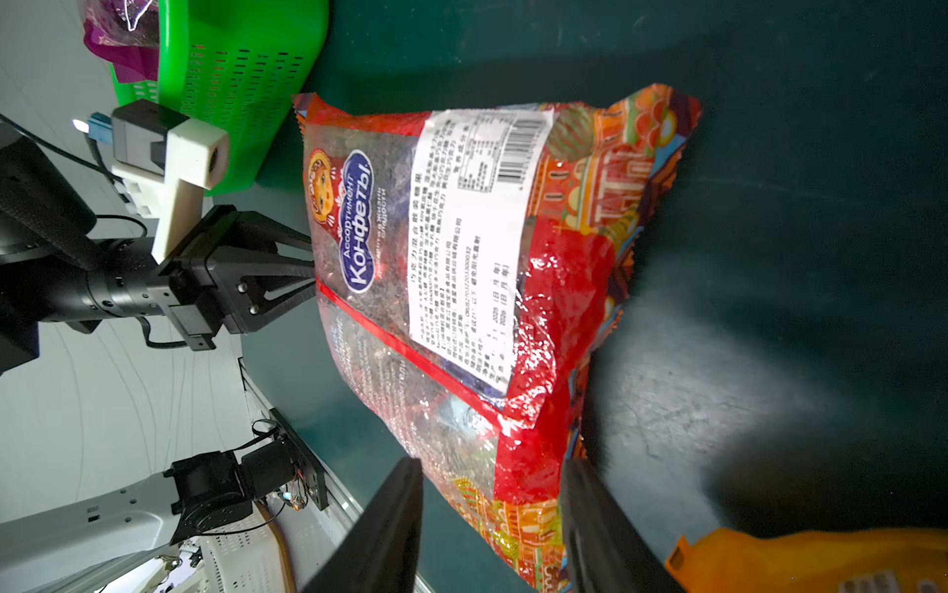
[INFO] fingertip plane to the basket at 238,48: 20 cm.
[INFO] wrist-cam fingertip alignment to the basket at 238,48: Left by 16 cm; up by 12 cm.
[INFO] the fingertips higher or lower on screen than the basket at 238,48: Lower.
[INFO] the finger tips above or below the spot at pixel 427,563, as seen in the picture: Above.
